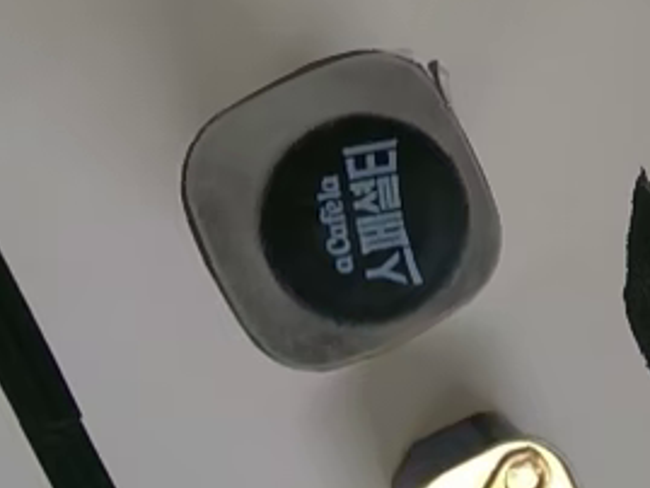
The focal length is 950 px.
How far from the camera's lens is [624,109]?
1.111 feet

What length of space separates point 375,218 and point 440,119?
0.085ft

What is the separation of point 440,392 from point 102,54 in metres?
0.17

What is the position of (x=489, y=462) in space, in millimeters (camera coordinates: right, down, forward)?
(51, 67, 298)

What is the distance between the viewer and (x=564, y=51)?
0.34 metres

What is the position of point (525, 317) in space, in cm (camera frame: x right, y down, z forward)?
(7.2, 2.6, 34.2)

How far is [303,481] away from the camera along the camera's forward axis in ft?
1.12

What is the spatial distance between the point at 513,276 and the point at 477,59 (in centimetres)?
7.9

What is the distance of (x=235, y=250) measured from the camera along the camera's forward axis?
0.21 meters

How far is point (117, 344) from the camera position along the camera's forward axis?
0.34m

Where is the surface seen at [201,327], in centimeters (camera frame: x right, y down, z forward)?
(-4.2, 2.8, 33.6)

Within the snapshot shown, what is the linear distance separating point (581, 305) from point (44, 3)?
0.22 metres

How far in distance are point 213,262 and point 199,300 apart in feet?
0.40

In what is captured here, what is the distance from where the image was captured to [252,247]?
0.20 meters

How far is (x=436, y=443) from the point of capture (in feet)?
1.07

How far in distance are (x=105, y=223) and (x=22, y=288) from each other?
0.04 m

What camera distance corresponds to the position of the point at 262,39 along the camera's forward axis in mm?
329

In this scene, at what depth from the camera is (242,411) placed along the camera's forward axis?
33.9 cm

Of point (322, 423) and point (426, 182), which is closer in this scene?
point (426, 182)
